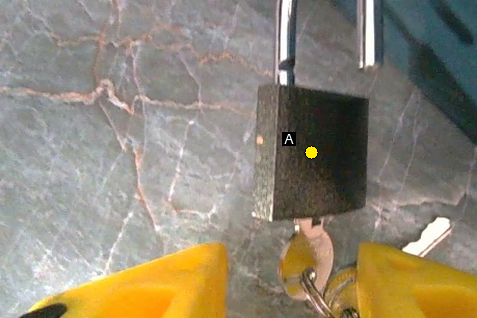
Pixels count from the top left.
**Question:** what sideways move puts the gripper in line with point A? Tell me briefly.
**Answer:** Just about 0.3 cm to the right.

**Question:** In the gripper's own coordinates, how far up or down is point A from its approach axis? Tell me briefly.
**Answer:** Target offset 2.9 cm up.

